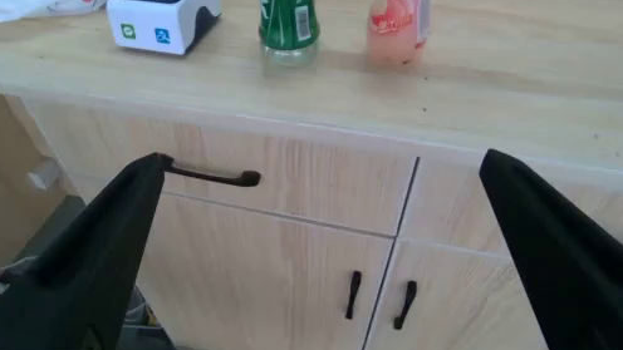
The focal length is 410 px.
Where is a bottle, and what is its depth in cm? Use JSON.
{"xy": [398, 31], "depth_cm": 43.5}
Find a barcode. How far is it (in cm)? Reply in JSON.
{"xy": [303, 11], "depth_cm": 43.0}
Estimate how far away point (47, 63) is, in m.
0.509
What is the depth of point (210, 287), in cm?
80.8
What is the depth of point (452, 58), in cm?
49.7
